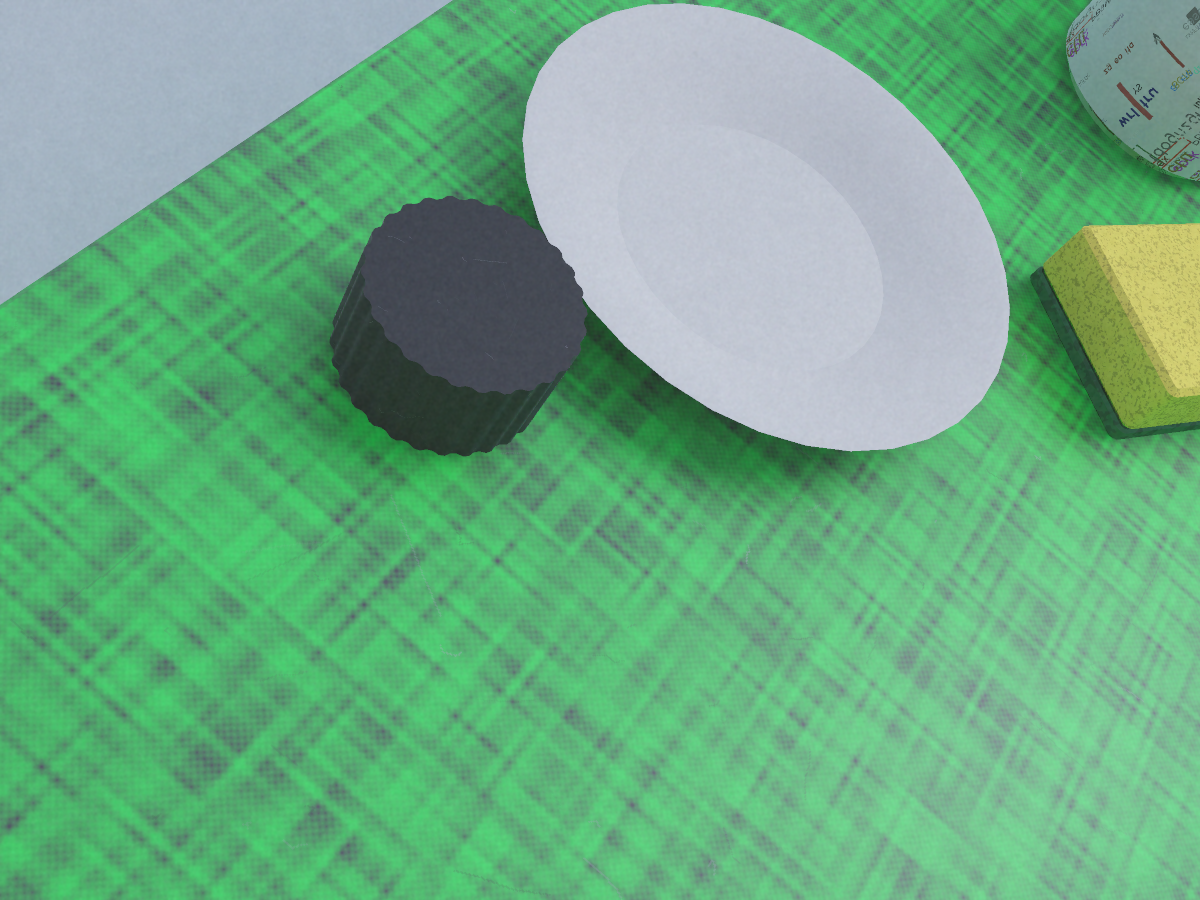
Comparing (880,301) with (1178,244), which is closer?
(880,301)

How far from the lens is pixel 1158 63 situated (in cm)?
51.5

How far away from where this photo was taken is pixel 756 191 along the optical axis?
0.45 metres

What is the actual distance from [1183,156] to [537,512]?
1.050 feet

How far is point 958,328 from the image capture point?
435 millimetres

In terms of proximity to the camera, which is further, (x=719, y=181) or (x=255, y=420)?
(x=719, y=181)

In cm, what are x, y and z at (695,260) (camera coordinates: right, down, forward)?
(2.8, -5.6, 41.9)

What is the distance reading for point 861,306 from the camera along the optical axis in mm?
438

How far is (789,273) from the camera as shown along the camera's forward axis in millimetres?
433

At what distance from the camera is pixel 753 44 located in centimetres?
45.9

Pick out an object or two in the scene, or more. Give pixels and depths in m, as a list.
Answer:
- cap (456,325): 0.338 m

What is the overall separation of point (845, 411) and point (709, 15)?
14.3 cm

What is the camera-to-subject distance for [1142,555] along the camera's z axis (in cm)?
44.0

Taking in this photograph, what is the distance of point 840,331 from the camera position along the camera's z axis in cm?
42.9

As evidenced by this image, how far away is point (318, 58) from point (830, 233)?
94.7 centimetres

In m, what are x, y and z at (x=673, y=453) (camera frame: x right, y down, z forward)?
(0.020, 0.001, 0.386)

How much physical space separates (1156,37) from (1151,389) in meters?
0.15

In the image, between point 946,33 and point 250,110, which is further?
point 250,110
